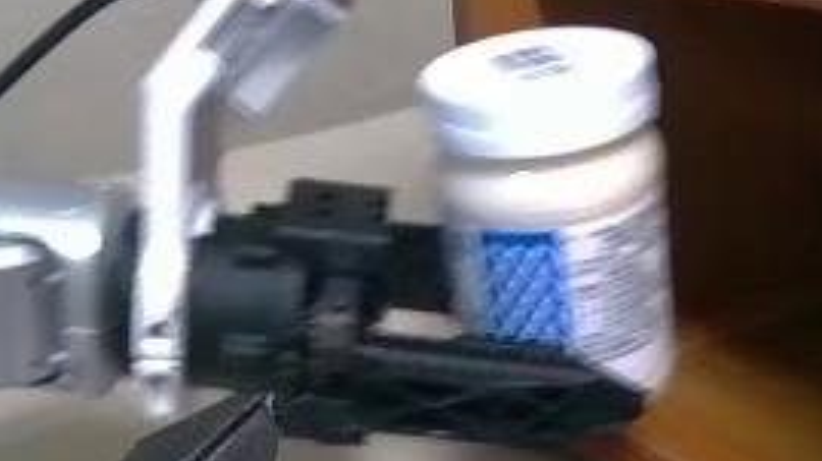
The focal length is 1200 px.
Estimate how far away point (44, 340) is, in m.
0.28
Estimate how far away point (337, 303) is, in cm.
28.1
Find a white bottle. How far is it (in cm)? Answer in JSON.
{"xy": [545, 114], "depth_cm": 27.2}
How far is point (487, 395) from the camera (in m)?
0.28
